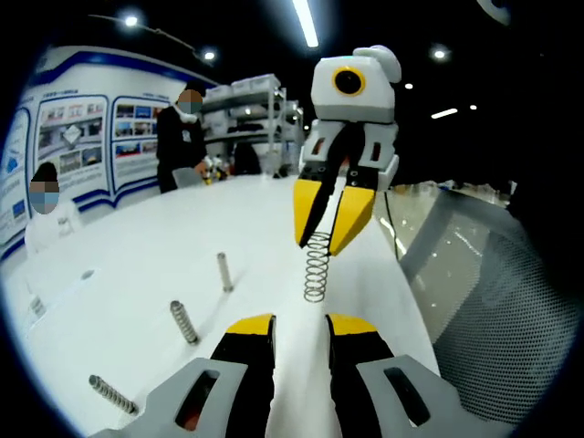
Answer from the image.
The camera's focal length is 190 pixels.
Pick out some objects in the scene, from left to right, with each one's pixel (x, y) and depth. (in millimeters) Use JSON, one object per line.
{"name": "white storage bin", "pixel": [218, 128], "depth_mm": 2332}
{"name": "white storage bin", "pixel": [219, 116], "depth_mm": 2916}
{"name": "white storage bin", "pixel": [223, 91], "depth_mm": 2102}
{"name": "white storage bin", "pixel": [241, 87], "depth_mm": 2067}
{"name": "white storage bin", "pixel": [267, 82], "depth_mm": 1955}
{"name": "metal shelving rack", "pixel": [271, 96], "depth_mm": 1945}

